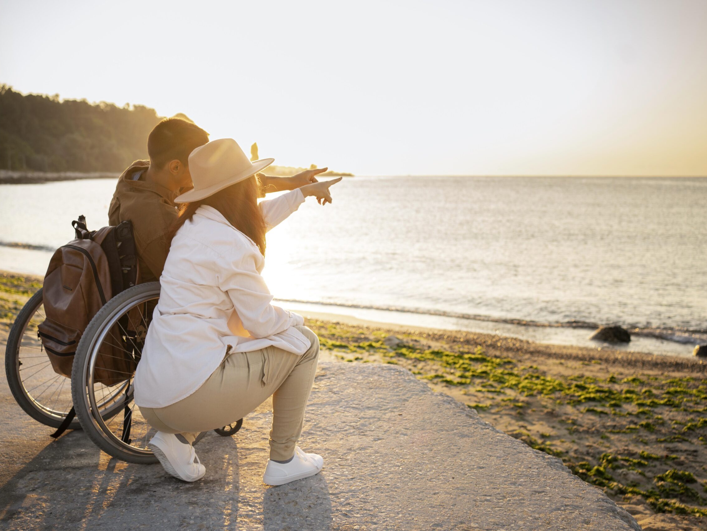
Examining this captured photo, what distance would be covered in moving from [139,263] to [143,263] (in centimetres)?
2

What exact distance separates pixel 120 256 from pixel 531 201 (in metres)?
73.6

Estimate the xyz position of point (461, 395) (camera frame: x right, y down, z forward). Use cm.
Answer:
(112, 134, 521)

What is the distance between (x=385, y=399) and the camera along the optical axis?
11.3 ft

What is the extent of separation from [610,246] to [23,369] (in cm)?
2816

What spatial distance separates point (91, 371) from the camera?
2213 millimetres

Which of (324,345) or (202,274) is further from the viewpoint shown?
(324,345)

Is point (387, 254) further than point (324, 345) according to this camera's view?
Yes

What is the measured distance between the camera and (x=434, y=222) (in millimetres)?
40035

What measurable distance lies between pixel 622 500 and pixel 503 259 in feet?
60.9

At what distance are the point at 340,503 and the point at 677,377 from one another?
271 inches

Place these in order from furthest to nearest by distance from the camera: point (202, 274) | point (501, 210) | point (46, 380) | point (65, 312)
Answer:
1. point (501, 210)
2. point (46, 380)
3. point (65, 312)
4. point (202, 274)

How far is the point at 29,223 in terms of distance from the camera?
28443 millimetres

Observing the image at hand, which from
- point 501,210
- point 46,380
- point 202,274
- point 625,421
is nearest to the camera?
point 202,274

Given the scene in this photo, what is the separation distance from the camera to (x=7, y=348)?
260 cm

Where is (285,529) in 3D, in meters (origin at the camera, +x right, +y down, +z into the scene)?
(-0.28, 1.06, 2.02)

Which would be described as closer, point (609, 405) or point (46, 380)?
point (46, 380)

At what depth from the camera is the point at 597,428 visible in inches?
184

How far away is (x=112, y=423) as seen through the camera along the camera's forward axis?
297cm

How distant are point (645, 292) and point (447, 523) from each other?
15392mm

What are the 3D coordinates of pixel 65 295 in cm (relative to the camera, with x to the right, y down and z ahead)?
(-138, 14, 240)

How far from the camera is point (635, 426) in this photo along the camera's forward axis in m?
4.83

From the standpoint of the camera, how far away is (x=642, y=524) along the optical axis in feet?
10.2
